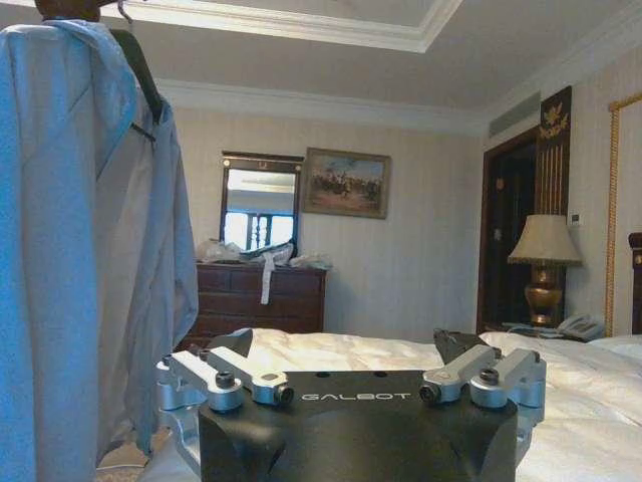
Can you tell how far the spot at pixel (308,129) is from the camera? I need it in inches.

About 148.0 in from the camera.

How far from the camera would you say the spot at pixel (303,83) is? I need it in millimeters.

The spot at pixel (303,83) sits about 3502 mm away.

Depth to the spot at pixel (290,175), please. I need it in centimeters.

Roughly 368.8 cm.

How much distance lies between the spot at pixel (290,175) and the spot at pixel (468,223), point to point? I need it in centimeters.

182.1 cm or so.

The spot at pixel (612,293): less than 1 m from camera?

No.

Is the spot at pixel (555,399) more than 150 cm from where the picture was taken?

No.

